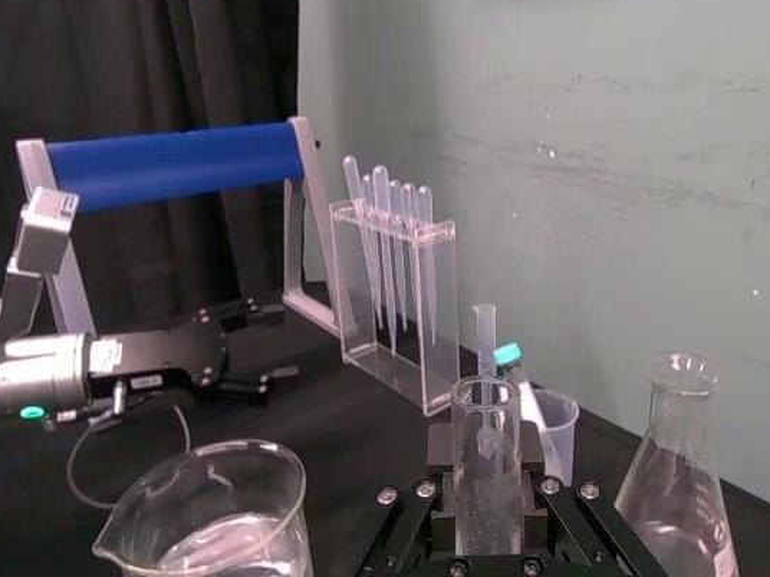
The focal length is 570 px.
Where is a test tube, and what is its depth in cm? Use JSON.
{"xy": [487, 480], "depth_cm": 14.3}
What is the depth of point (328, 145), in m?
1.471
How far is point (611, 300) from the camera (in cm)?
83.7
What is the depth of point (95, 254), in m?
1.133
